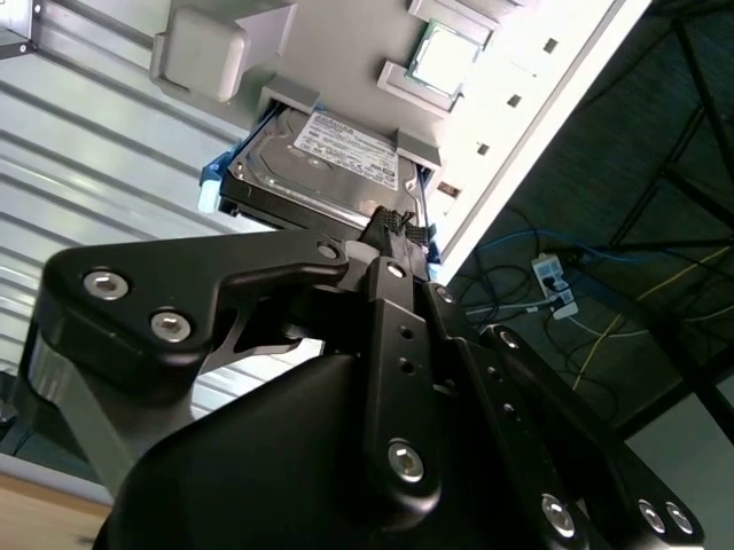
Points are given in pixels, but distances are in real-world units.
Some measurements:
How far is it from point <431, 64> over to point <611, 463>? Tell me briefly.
roughly 0.267 m
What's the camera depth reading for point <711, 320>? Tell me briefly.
1.376 m, roughly.
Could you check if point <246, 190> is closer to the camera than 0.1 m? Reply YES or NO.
NO
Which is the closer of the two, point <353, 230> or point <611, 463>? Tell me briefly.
Going with point <611, 463>.
